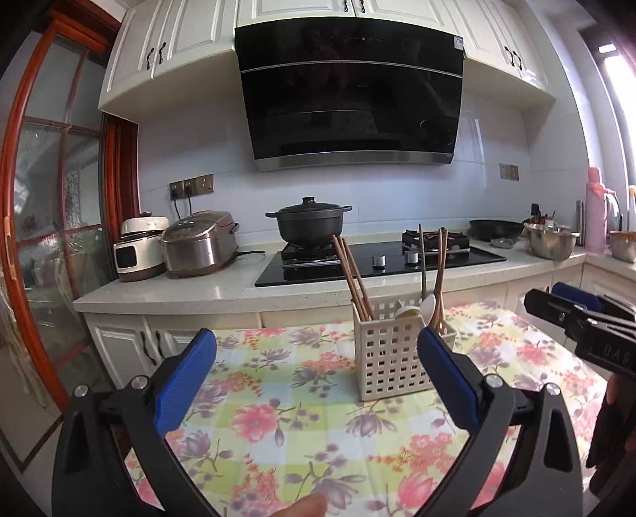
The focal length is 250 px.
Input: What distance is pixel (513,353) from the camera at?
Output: approx. 350 mm
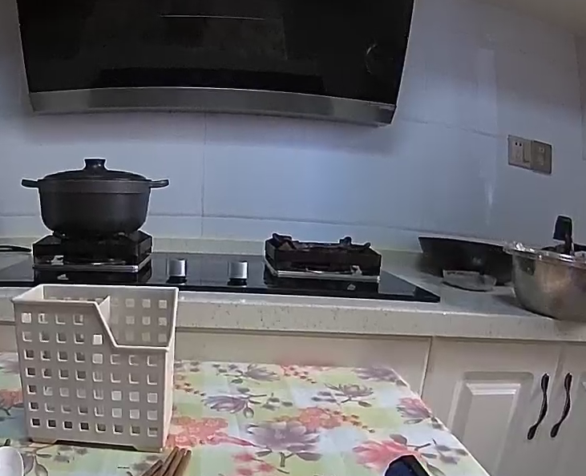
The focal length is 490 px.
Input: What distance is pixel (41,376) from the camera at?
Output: approx. 402 mm
